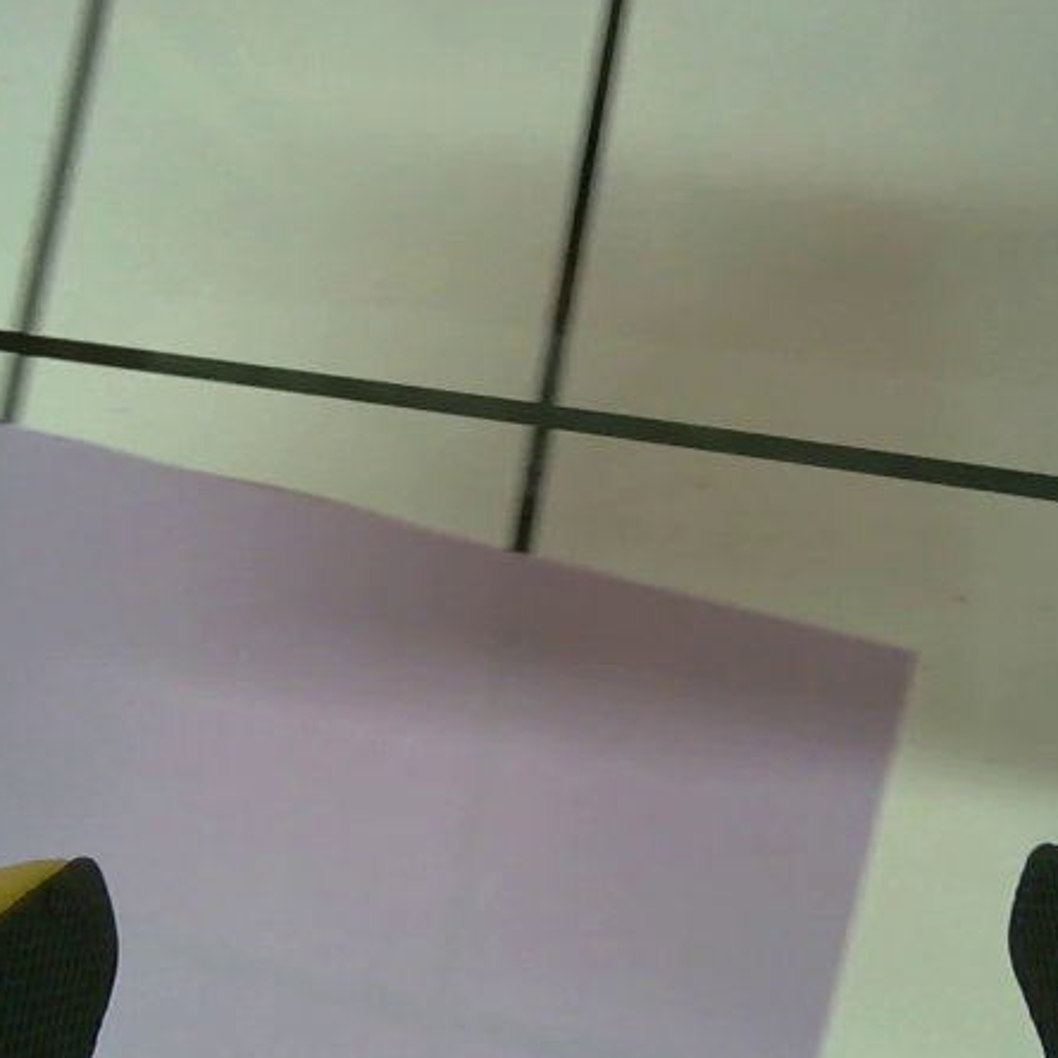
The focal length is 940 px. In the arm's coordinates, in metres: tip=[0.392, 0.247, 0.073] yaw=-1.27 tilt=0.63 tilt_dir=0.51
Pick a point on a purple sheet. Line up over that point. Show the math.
Purple sheet: pixel (475, 832)
Spot straight below the gripper: (612, 826)
Gap right in the picture ~ -0.022 m
Gap up in the picture ~ -0.001 m
Picture right, in the arm's axes = (cos(yaw), sin(yaw)) = (cos(-1.27), sin(-1.27)) = (0.296, -0.955)
Picture up, in the arm's axes = (-sin(yaw), cos(yaw)) = (0.955, 0.296)
Move = gap right * picture right + gap up * picture up = -0.022 * (0.296, -0.955) + (-0.001) * (0.955, 0.296) = (-0.007, 0.021) m
New position = tip + move = (0.392, 0.247) + (-0.007, 0.021) = (0.385, 0.268) m
Length of the move = sqrt((-0.007)**2 + 0.021**2) = 0.022 m
Lined up to begin with (within 0.02 m)? 0.022 >= 0.02, so no
